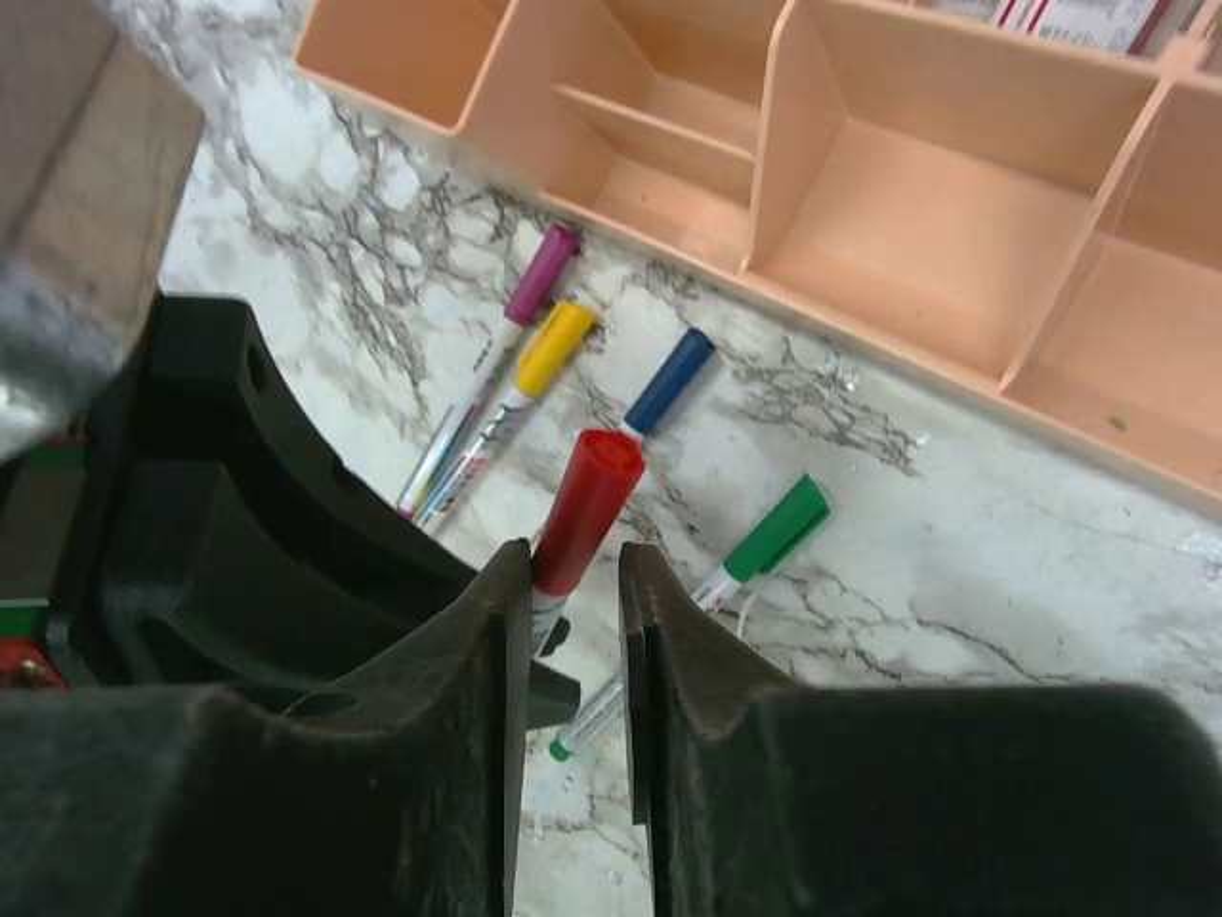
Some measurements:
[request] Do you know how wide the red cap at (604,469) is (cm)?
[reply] 1.1 centimetres.
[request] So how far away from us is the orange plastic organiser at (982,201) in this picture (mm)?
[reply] 210 millimetres.
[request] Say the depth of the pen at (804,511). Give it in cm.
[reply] 24.4 centimetres.
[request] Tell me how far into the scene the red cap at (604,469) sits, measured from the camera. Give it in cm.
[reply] 12.3 centimetres.
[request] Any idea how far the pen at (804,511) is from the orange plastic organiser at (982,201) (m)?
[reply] 0.104 metres.
